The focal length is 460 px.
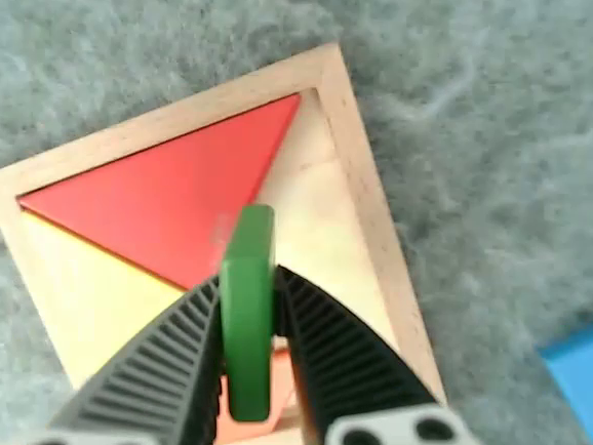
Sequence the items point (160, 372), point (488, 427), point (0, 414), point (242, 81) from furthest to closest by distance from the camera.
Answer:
point (0, 414), point (488, 427), point (242, 81), point (160, 372)

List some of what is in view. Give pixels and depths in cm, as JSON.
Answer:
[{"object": "yellow triangle", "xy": [95, 297], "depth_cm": 15.1}, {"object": "red triangle", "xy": [172, 195], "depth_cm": 14.2}, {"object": "square wooden tray", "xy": [365, 175], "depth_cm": 13.6}]

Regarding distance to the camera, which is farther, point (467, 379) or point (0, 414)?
point (0, 414)

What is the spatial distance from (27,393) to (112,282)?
66 millimetres

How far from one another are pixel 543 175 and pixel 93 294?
14.4 cm

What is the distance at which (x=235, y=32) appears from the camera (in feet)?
0.46

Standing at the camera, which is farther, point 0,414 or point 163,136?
point 0,414

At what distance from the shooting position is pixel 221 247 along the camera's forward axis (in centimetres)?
14.3

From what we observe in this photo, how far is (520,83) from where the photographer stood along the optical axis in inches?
5.30

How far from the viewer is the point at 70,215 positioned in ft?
0.48

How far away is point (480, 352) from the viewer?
150 mm

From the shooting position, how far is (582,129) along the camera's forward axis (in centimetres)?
13.5

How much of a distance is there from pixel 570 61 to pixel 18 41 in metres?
0.17

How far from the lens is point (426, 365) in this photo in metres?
0.14

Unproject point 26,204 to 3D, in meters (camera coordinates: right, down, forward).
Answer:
(-0.087, -0.006, 0.148)

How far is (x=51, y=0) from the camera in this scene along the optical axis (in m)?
0.14

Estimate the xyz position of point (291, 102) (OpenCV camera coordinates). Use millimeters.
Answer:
(-1, -34, 133)

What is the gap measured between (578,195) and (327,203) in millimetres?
73
